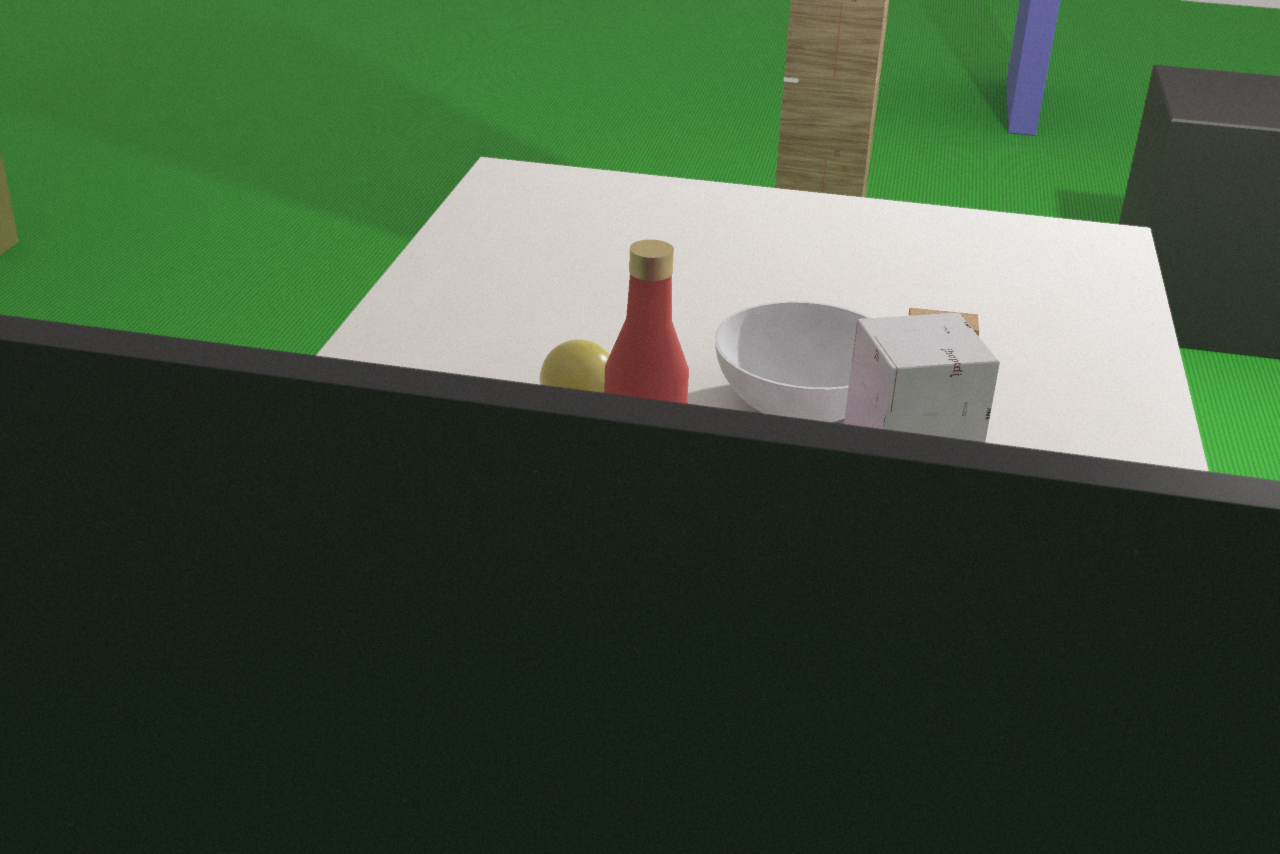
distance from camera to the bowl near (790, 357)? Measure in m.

1.3

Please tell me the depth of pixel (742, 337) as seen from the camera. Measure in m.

1.3

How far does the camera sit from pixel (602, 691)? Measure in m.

0.6

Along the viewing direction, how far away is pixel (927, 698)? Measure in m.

0.6

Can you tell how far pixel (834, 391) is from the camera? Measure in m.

1.2

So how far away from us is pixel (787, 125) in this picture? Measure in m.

2.6

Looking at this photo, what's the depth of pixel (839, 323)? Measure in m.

1.3

